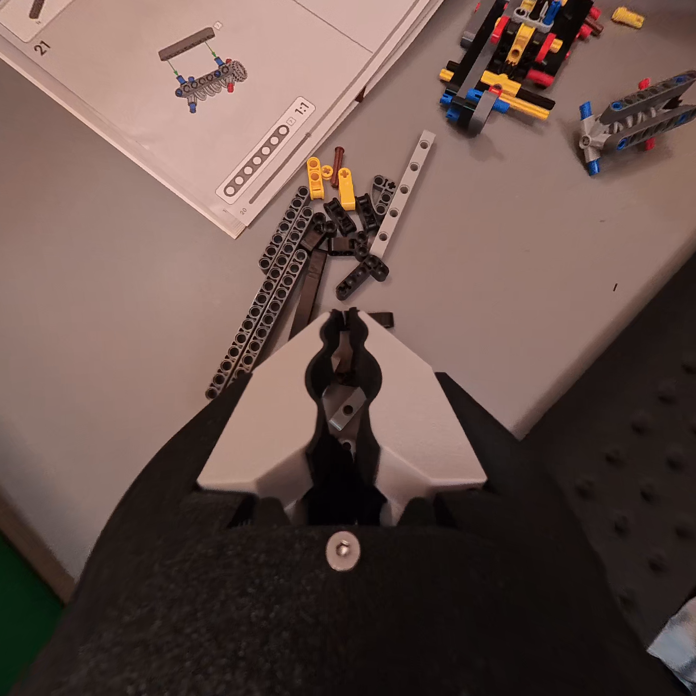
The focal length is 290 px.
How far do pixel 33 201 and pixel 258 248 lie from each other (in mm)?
129

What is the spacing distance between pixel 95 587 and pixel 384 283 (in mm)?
158

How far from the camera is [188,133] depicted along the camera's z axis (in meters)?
0.173

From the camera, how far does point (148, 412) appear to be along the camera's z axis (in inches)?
6.11

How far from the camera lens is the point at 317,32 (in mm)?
180

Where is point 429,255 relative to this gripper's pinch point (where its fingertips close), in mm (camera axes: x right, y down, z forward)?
(49, -41, 21)

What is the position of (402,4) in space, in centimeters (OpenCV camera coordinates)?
(3.3, -20.9, 17.8)

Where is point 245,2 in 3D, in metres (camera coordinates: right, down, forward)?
(-0.064, -0.215, 0.182)

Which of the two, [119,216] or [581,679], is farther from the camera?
[119,216]

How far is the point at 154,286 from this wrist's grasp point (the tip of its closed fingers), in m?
0.111

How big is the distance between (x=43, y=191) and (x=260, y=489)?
0.221 meters

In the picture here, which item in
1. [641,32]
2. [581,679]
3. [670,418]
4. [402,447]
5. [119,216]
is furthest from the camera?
[641,32]

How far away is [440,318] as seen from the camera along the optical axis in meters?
0.170

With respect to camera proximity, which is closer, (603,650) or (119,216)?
(603,650)

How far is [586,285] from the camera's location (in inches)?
6.93

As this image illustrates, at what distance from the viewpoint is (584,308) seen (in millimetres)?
174

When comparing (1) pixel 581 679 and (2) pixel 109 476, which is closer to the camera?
(1) pixel 581 679

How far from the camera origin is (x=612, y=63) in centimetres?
19.6

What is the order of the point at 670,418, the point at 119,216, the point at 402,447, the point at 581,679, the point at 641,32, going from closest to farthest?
the point at 581,679 < the point at 402,447 < the point at 670,418 < the point at 119,216 < the point at 641,32

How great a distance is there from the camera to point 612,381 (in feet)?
0.503

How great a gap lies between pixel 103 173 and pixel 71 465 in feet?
0.535

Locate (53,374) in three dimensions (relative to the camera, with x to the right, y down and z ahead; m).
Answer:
(-0.156, 0.014, 0.155)

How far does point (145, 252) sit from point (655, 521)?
297 millimetres

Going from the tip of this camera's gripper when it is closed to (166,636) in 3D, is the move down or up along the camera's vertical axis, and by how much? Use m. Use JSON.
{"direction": "down", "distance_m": 0.055}

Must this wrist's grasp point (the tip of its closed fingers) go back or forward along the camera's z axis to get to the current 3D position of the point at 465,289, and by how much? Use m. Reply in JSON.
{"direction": "forward", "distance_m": 0.020}

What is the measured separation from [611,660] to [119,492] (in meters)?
0.191

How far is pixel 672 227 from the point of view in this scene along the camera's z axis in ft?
0.601
